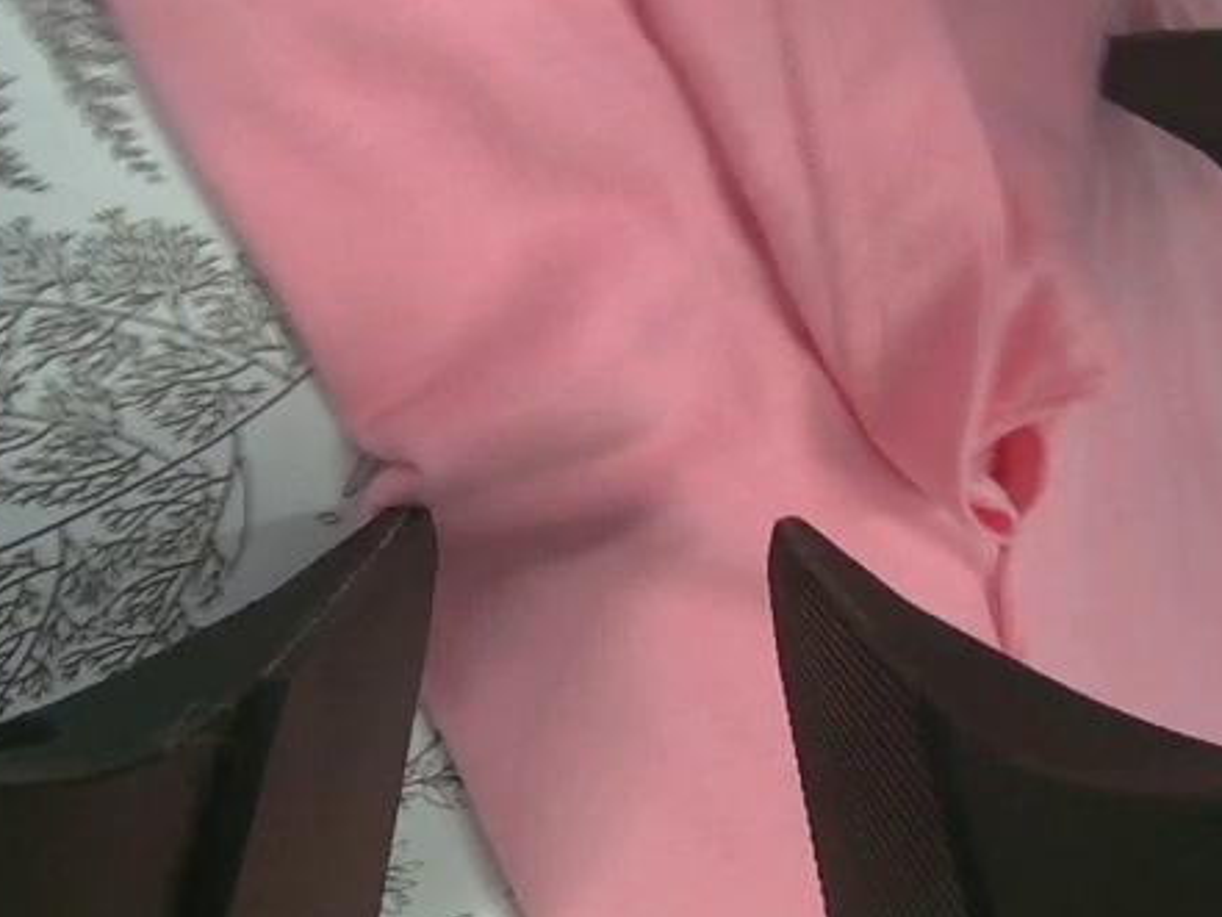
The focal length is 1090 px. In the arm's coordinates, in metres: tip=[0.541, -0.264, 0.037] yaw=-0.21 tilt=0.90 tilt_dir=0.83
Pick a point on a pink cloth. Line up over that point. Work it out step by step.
Pink cloth: pixel (627, 81)
Going straight down, the gripper lands at: (535, 511)
Gap right in the picture ≈ 0.008 m
Gap up in the picture ≈ 0.062 m
Picture right, in the arm's axes = (cos(yaw), sin(yaw)) = (cos(-0.21), sin(-0.21)) = (0.978, -0.208)
Picture up, in the arm's axes = (-sin(yaw), cos(yaw)) = (0.208, 0.978)
Move = gap right × picture right + gap up × picture up = 0.008 × (0.978, -0.208) + 0.062 × (0.208, 0.978) = (0.021, 0.059) m
Target = tip + move = (0.541, -0.264) + (0.021, 0.059) = (0.562, -0.205) m
Length of the move = √(0.021² + 0.059²) = 0.063 m
Lined up already (within 0.02 m)? 0.063 ≥ 0.02, so no
